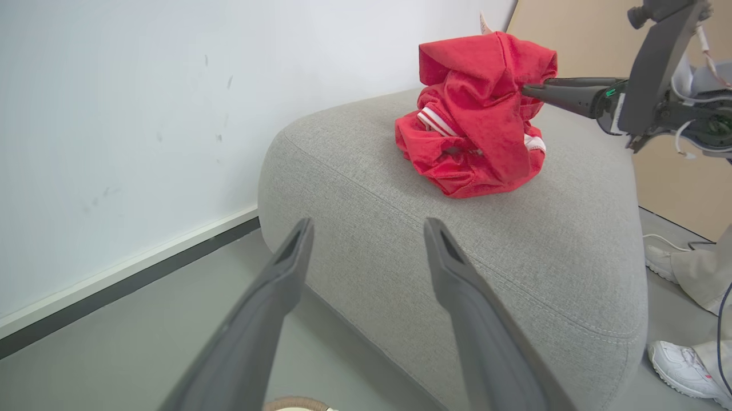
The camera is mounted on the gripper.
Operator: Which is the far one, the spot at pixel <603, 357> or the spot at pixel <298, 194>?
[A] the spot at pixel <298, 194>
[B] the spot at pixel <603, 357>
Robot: A
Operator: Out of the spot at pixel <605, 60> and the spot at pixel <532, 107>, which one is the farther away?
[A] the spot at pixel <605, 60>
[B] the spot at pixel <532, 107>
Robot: A
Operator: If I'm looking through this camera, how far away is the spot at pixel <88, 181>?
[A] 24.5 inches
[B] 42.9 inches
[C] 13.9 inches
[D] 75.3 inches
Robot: C
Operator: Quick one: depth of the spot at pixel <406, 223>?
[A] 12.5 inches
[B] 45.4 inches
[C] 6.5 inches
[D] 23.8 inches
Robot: A
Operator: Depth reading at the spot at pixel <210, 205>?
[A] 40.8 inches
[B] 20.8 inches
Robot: B
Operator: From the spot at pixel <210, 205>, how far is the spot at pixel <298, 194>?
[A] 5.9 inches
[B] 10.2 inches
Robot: B
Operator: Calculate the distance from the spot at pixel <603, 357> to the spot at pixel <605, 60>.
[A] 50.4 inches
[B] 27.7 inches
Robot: A
